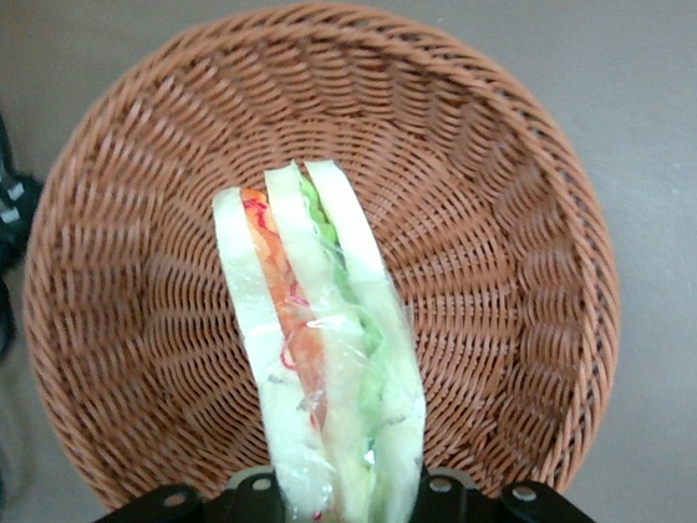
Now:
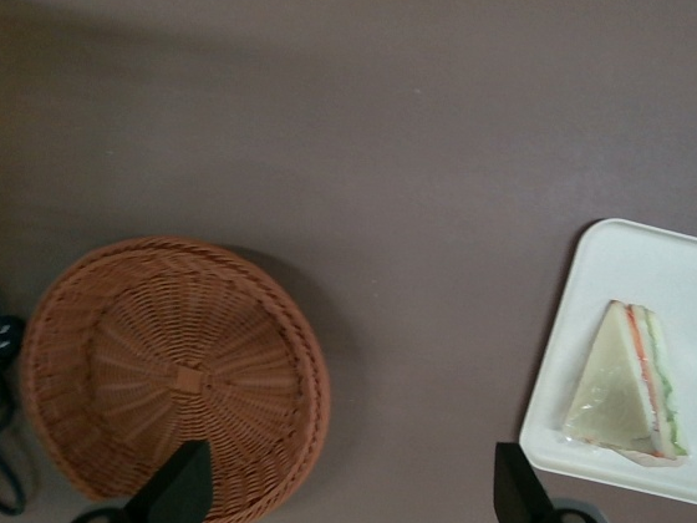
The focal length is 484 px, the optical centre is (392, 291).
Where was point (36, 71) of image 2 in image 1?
out of view
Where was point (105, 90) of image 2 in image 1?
out of view
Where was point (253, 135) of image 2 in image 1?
out of view
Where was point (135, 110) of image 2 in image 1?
out of view
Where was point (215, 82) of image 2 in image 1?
out of view
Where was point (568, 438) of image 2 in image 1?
out of view
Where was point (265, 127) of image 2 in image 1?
out of view
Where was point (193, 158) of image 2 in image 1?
out of view
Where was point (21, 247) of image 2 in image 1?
[67, 63]
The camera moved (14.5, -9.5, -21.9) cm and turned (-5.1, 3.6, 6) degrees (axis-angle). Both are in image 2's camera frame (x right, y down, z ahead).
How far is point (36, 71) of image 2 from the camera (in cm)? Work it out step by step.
In image 1: out of view, so can't triangulate
Estimated depth: about 45.1 cm
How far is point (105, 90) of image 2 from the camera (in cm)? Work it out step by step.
In image 1: out of view, so can't triangulate
Estimated depth: about 45.2 cm
